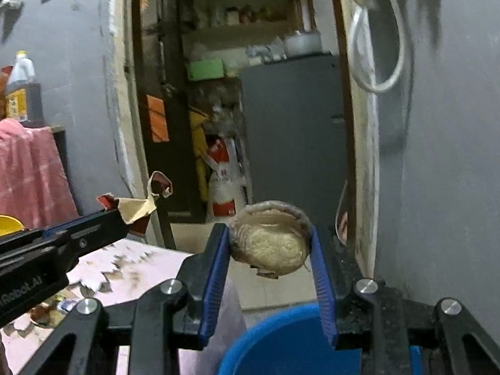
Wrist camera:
Could you tell me the width of the round beige wad @ (272, 240) (cm)? Return JSON.
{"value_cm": 3.3}

Can you tell how far the round beige wad @ (272, 240) is from the camera (cm)? Return JSON.
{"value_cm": 11.2}

From this vantage point, how far off is the blue bin @ (254, 359) (cm)? Return JSON.
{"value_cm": 33.6}

